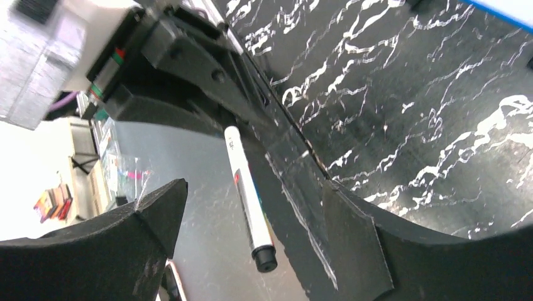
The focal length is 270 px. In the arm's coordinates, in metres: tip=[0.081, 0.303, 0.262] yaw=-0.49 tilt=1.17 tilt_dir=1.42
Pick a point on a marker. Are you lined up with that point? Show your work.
Marker: pixel (261, 244)
Spot straight below the gripper: (252, 185)
Gap right in the picture ≈ 0.024 m
Gap up in the picture ≈ -0.027 m
Picture right, in the arm's axes = (cos(yaw), sin(yaw)) = (cos(-0.49), sin(-0.49)) = (0.882, -0.471)
Picture up, in the arm's axes = (-sin(yaw), cos(yaw)) = (0.471, 0.882)
Move = gap right * picture right + gap up * picture up = 0.024 * (0.882, -0.471) + (-0.027) * (0.471, 0.882) = (0.008, -0.035) m
New position = tip + move = (0.081, 0.303) + (0.008, -0.035) = (0.089, 0.268) m
Length of the move = sqrt(0.008^2 + (-0.035)^2) = 0.036 m
Lined up (within 0.02 m)? 0.036 >= 0.02, so no
